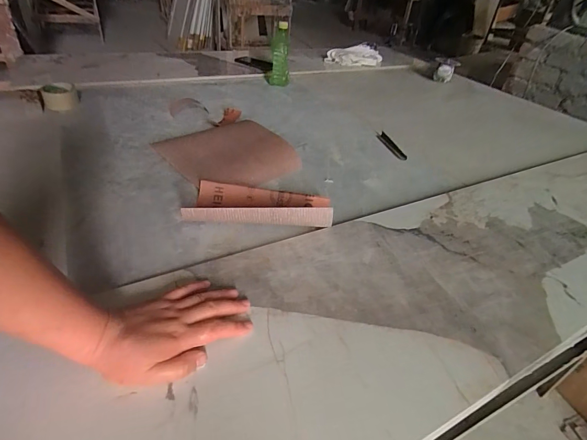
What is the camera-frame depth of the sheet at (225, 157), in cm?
75.7
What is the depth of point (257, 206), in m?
0.57
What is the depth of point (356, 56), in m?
1.42
